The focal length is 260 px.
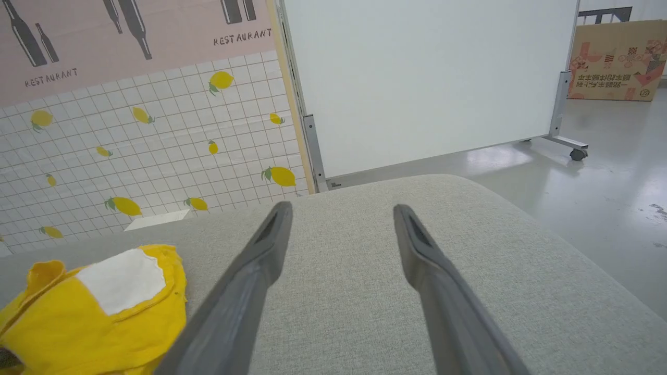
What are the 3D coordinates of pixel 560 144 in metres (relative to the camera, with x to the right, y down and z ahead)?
(1.108, -0.198, 1.233)

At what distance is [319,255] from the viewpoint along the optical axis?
0.314 m

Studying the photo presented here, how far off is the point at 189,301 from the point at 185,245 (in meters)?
0.122

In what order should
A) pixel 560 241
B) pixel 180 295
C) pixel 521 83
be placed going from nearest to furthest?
pixel 180 295, pixel 560 241, pixel 521 83

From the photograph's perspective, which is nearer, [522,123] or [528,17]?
[528,17]

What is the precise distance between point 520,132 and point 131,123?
154.6 cm

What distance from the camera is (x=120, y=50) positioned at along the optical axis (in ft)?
2.322

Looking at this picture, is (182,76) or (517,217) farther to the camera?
(182,76)

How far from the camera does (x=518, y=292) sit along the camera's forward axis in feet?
0.792

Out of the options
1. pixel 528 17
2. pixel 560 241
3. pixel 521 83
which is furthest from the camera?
pixel 521 83

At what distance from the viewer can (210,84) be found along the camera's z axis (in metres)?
0.776

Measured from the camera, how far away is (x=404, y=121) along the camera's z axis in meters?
1.085

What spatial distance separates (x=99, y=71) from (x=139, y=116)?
0.157 meters

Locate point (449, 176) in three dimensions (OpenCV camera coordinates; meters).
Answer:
(0.215, -0.015, 0.477)

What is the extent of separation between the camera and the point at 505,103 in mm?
1103

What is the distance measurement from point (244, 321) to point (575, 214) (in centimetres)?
108.9

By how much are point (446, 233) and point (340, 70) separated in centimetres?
81.8

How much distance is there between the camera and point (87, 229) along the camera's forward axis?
0.933 m

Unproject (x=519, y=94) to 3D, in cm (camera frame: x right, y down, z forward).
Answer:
(79.9, -39.0, 109.2)

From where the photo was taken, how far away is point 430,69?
3.293ft

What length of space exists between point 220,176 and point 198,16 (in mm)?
485

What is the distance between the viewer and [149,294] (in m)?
0.233

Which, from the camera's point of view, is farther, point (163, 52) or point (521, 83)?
point (521, 83)
